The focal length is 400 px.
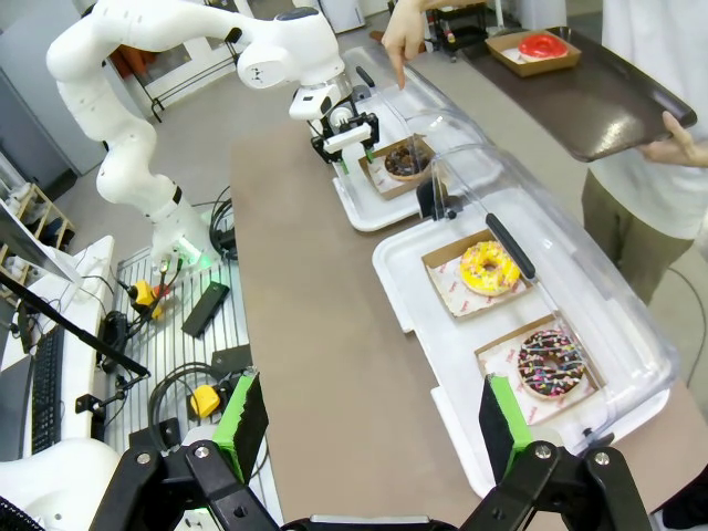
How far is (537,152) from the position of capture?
6.432 feet

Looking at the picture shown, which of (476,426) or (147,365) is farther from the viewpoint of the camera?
(147,365)

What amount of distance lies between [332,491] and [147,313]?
0.699 meters

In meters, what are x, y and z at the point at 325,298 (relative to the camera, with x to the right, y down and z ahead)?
(-0.050, 0.041, 0.683)

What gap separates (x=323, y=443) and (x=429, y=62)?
307.2 centimetres

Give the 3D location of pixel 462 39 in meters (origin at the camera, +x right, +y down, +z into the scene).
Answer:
(0.866, -1.880, 2.746)

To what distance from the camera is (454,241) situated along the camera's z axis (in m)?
0.653

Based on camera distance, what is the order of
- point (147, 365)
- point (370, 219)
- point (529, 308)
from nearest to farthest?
point (529, 308) < point (370, 219) < point (147, 365)

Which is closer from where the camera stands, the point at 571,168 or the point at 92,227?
the point at 571,168

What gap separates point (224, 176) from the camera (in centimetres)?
249.4

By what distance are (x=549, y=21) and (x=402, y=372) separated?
333.0cm

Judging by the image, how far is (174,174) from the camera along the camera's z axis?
9.043 ft

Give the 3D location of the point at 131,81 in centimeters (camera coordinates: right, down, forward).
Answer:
(-220.5, -190.0, 319.6)

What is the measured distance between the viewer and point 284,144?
1009 millimetres

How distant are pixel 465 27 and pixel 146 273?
306.1 cm

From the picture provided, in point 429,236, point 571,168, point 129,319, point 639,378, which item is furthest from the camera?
point 571,168

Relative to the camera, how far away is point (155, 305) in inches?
37.23

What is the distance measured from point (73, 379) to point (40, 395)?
0.154 meters

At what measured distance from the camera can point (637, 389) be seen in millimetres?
406

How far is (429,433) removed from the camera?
1.654 ft

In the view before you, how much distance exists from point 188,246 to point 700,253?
206.8 cm

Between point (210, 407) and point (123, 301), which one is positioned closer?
point (210, 407)

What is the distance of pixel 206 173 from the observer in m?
2.596
